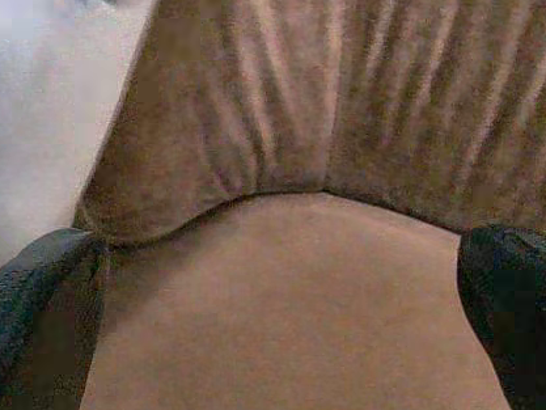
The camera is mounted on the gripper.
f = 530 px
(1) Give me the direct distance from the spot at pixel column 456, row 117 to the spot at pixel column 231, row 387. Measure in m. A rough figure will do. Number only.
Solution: 0.34
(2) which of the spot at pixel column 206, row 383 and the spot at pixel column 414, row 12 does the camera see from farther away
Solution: spot at pixel column 414, row 12
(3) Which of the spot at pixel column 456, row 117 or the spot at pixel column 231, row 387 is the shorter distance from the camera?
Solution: spot at pixel column 231, row 387
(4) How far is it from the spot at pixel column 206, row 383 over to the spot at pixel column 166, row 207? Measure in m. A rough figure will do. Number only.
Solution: 0.17
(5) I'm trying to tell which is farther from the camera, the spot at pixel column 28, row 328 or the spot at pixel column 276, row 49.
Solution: spot at pixel column 276, row 49
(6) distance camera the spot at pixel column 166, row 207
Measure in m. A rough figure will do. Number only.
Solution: 0.51
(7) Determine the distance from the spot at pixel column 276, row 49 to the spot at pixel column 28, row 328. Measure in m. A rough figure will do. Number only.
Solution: 0.47
